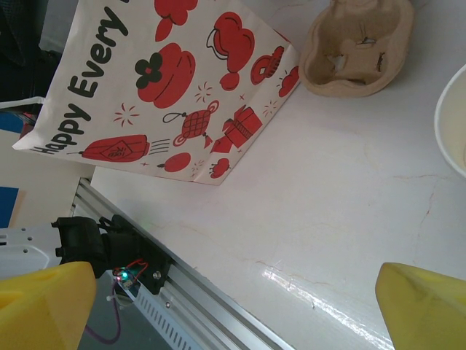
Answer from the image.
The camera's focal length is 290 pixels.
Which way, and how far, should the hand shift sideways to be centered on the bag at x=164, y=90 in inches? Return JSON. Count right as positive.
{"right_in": -2.5}
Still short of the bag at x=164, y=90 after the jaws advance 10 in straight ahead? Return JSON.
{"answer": false}
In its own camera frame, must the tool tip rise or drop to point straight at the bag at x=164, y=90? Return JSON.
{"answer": "up"}
